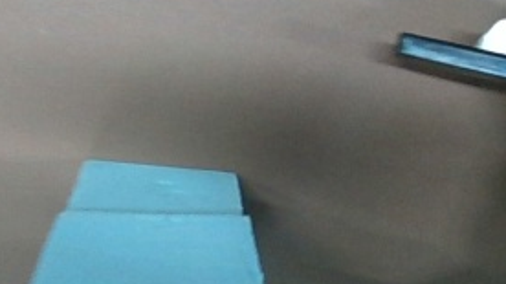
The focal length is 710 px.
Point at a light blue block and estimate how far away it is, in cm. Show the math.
Location: (127, 187)
Edge pixels: (76, 185), (239, 191)
Apparent size = sqrt((239 - 76)^2 + (191 - 185)^2) = 163 px
Real size ≈ 6.3 cm
Depth = focal length * real size / apparent size = 710 * 6.3 / 163 = 27.4 cm
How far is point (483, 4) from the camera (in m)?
0.271
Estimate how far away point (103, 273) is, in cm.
20.1
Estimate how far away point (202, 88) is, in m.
0.284
